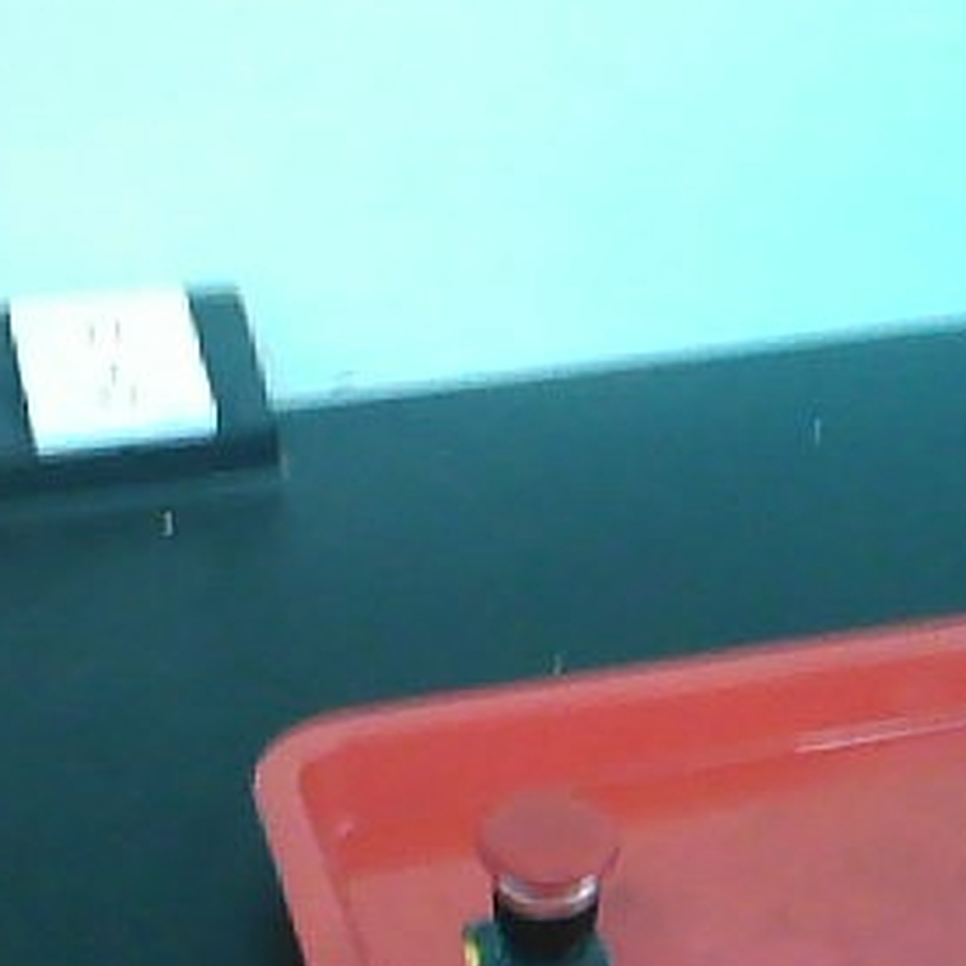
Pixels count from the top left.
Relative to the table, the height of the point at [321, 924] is 1.4 inches.
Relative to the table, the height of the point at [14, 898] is 0.0 inches.
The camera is 14.3 inches above the table.
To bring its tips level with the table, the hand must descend 11.0 inches.
